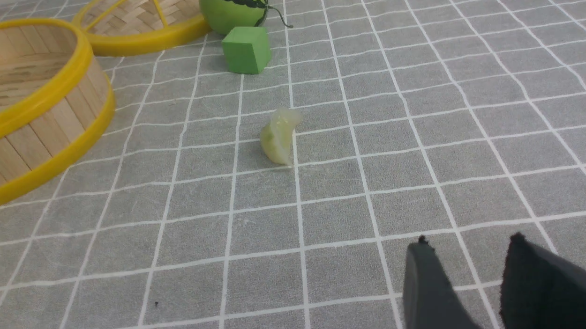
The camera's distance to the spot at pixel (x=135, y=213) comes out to 12 inches.
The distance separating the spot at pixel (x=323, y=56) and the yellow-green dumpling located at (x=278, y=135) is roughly 6 inches.
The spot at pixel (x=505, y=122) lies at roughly 13 inches from the camera.
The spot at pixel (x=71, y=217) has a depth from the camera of 13 inches.
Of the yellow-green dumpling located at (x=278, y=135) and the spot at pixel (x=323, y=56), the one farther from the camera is the spot at pixel (x=323, y=56).
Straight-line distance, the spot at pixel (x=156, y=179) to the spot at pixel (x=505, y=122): 11 inches.
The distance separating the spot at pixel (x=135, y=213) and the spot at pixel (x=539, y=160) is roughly 11 inches.
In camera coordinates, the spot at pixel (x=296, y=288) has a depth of 10 inches.
